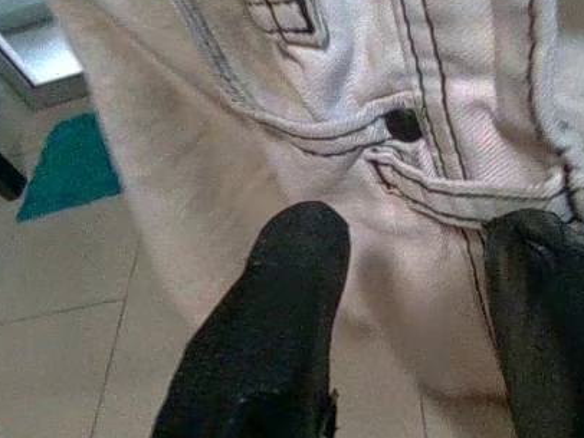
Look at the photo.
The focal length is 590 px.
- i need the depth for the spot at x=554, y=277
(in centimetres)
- Around 7.2 cm.
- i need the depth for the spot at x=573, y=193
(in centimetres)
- Around 9.7 cm.
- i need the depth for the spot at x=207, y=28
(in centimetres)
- Around 12.7 cm.
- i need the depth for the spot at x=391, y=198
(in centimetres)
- Around 12.3 cm.
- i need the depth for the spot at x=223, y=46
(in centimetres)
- Around 12.8 cm.
